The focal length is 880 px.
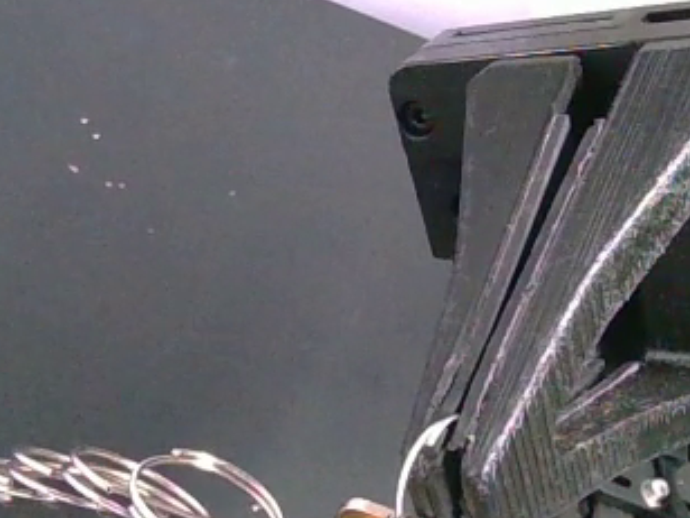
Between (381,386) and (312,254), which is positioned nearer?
(381,386)

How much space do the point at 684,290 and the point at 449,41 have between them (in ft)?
0.229

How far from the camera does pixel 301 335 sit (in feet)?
1.467

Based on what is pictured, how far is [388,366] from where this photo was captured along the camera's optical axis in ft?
1.469

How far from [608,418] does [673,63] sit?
0.180ft

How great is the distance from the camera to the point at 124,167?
49.5cm

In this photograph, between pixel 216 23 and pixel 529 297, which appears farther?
pixel 216 23

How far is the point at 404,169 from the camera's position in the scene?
1.828 feet

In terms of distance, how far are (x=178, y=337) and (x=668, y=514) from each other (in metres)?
0.254

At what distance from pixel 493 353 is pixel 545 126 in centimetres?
4.3

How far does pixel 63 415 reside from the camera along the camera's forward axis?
38.4 centimetres

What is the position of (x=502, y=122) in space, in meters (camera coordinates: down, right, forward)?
(-0.022, 0.026, 0.145)

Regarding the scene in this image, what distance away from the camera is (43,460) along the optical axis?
367 millimetres

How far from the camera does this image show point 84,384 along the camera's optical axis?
0.397m

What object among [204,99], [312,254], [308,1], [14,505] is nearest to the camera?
[14,505]

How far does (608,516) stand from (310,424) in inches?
6.01

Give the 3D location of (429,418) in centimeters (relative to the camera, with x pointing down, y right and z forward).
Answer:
(2.1, 1.1, 11.5)

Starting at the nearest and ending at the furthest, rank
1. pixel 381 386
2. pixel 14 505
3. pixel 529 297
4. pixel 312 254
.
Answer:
pixel 529 297 → pixel 14 505 → pixel 381 386 → pixel 312 254

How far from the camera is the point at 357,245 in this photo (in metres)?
0.501

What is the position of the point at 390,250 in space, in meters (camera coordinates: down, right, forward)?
(-0.005, 0.026, 0.505)

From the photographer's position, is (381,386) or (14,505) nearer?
(14,505)

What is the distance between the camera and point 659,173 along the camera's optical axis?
0.402 feet

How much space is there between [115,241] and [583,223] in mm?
368
